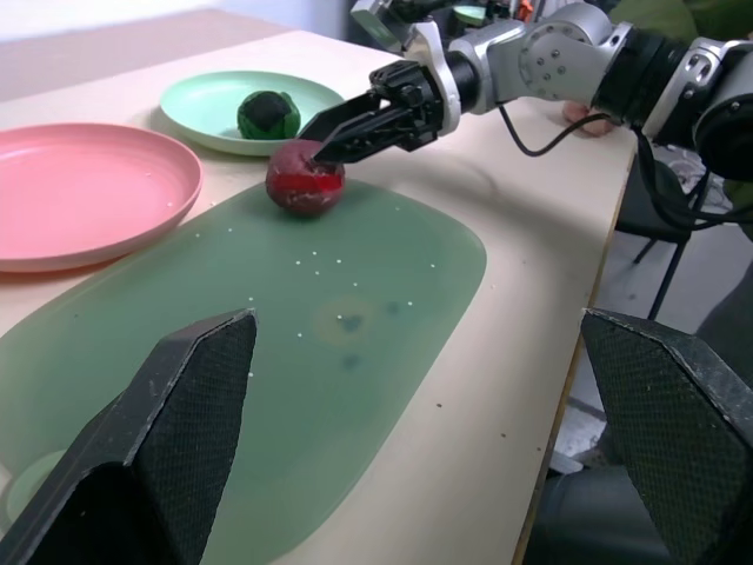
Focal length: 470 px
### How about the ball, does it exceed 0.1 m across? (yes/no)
No

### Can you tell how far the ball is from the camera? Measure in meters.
0.331 m

